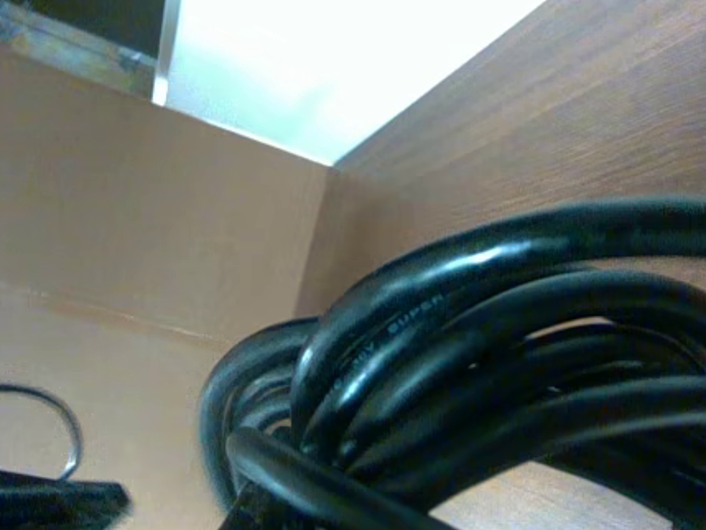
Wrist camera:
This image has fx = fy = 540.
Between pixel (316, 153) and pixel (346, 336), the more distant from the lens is pixel (316, 153).
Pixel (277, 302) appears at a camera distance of 1038 millimetres.
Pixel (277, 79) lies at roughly 842 millimetres from the camera.
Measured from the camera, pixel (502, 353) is 76 millimetres away.
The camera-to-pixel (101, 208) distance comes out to 949 millimetres.
